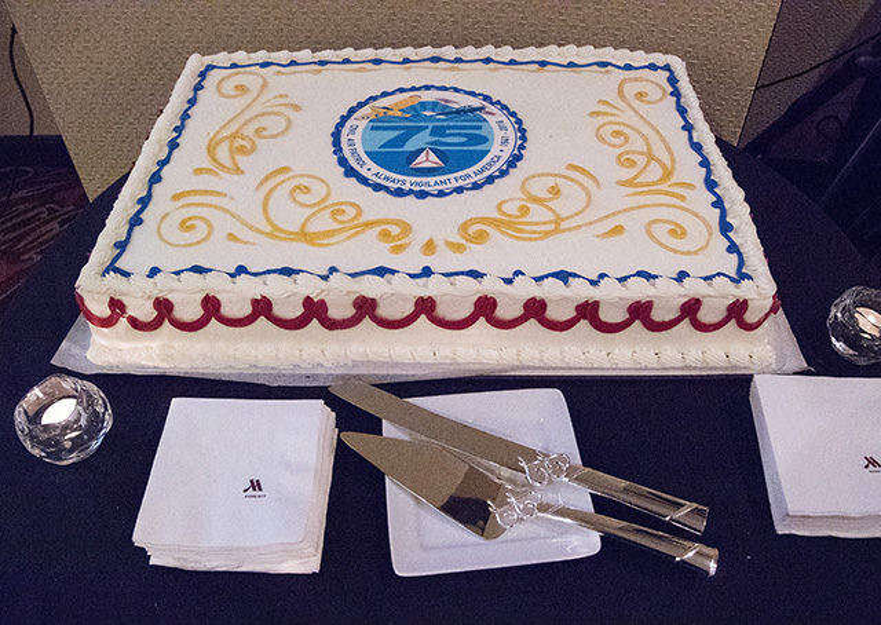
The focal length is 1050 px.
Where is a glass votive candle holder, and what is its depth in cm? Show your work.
Position in the image: (62, 419)
Edge pixels: (15, 428), (110, 410)
Apparent span = √((110 - 15)² + (428 - 410)²) = 97 px
Actual span ≈ 7.6 cm
Distance = focal length × actual span / apparent span = 1050 × 7.6 / 97 = 82.3 cm
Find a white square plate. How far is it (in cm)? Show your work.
Position in the image: (523, 540)
Edge pixels: (408, 576), (565, 399)
Apparent span = √((565 - 408)² + (576 - 399)²) = 237 px
Actual span ≈ 17.4 cm
Distance = focal length × actual span / apparent span = 1050 × 17.4 / 237 = 77.1 cm
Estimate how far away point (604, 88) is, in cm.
106.8
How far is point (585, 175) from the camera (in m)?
0.96
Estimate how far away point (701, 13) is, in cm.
113.4
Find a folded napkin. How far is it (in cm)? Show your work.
Position in the image: (240, 486)
Edge pixels: (134, 541), (335, 435)
Apparent span = √((335 - 134)² + (541 - 435)²) = 227 px
Actual span ≈ 16.8 cm
Distance = focal length × actual span / apparent span = 1050 × 16.8 / 227 = 77.7 cm
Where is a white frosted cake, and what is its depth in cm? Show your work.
Position in the image: (430, 218)
Edge pixels: (110, 218), (749, 218)
Apparent span = 749 - 110 = 639 px
Actual span ≈ 55.1 cm
Distance = focal length × actual span / apparent span = 1050 × 55.1 / 639 = 90.5 cm
